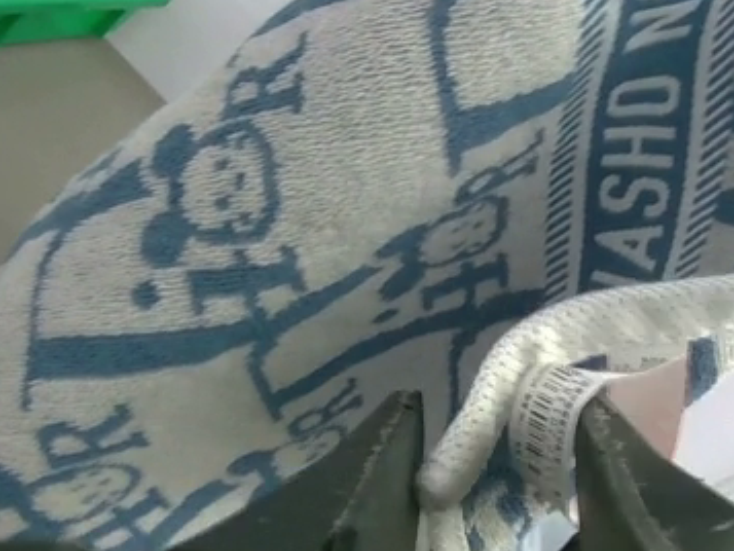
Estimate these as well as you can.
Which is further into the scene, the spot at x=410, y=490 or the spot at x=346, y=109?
The spot at x=346, y=109
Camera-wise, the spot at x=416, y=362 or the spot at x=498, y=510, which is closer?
The spot at x=498, y=510
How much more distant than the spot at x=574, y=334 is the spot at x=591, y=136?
28 mm
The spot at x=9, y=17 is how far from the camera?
550 mm
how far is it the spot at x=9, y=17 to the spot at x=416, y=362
470 mm
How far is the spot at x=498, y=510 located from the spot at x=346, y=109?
78 mm
